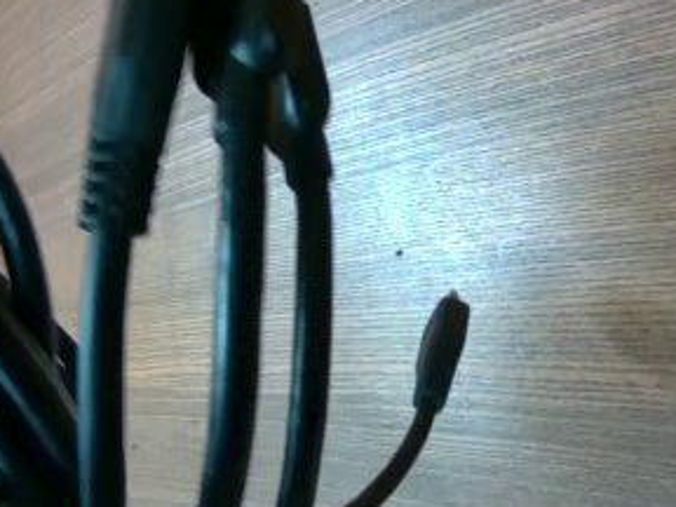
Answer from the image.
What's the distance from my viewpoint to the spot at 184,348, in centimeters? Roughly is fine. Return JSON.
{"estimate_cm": 44}
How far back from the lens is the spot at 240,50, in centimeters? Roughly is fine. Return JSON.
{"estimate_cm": 10}
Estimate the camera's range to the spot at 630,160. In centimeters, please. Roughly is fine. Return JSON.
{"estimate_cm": 26}
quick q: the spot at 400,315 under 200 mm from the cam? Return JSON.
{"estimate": false}
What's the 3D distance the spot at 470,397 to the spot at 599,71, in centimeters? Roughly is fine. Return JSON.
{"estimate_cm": 13}
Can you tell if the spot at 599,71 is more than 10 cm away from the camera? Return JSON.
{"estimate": true}
